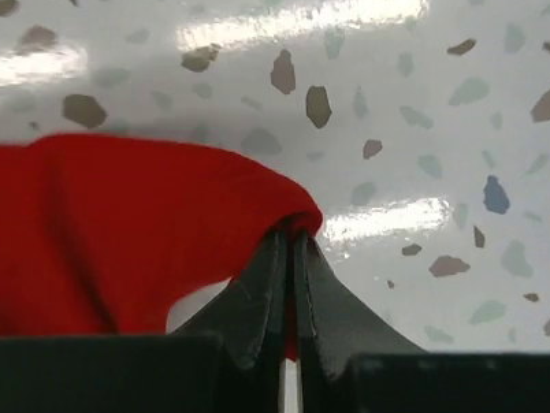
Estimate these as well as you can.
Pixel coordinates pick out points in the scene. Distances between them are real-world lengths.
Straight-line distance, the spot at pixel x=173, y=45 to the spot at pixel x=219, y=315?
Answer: 19.1 cm
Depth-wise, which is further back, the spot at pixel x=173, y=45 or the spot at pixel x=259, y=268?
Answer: the spot at pixel x=173, y=45
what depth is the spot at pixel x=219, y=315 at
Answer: 8.9 cm
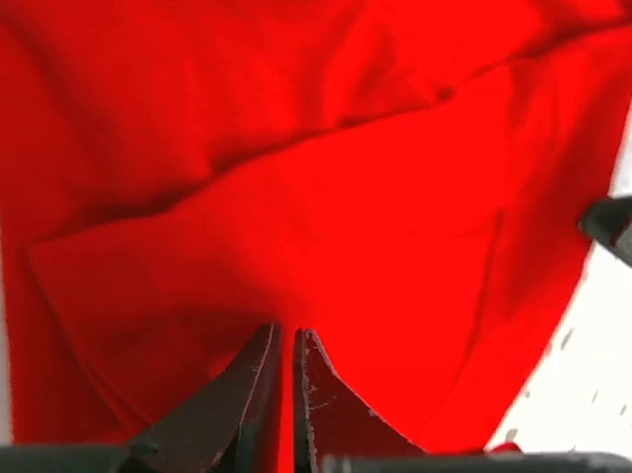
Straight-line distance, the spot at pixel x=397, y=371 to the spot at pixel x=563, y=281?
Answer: 8.5 cm
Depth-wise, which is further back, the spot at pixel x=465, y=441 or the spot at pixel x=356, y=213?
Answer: the spot at pixel x=465, y=441
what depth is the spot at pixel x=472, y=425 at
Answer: 23.7 cm
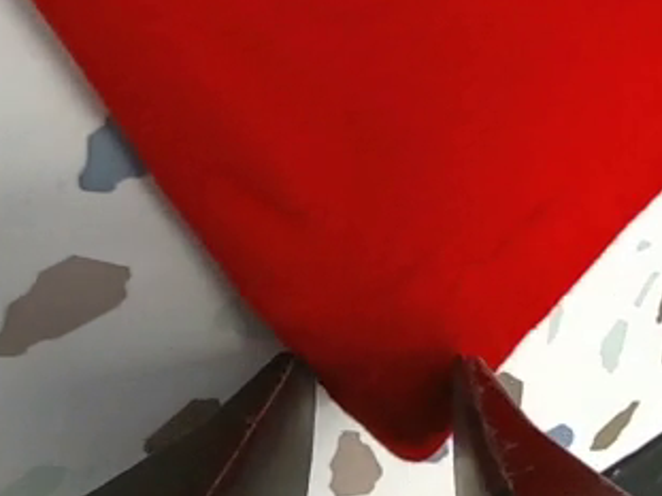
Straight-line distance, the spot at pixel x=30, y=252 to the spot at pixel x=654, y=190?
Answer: 13.3 cm
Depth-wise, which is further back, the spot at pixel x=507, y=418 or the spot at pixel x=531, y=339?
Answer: the spot at pixel x=531, y=339
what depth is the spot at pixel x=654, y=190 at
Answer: 18.4 cm
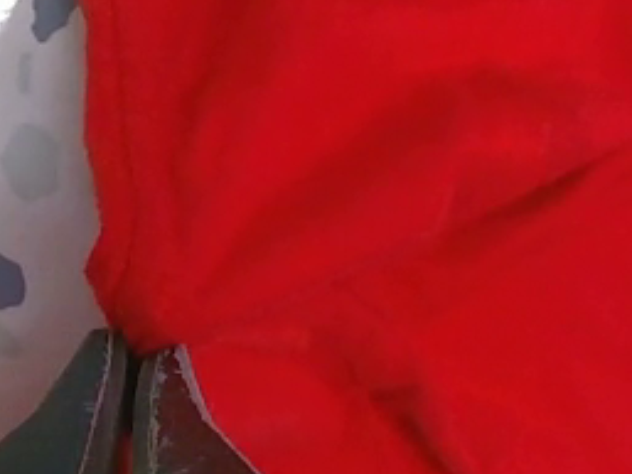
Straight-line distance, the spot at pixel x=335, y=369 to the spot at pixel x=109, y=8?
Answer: 12.6 cm
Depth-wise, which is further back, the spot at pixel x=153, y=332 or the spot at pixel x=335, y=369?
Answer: the spot at pixel x=335, y=369
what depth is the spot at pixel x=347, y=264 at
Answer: 26.4 cm
